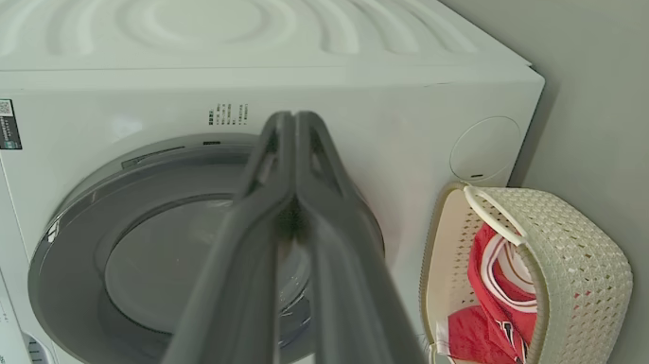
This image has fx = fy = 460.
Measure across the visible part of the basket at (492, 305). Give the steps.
Physical size ≈ 25.5 cm
Edge pixels: (421, 299), (623, 316)
Size in pixels = √((623 − 421)² + (316 − 299)²) = 203 px
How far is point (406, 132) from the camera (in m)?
0.571
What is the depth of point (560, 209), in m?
0.532
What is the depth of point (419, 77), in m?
0.555
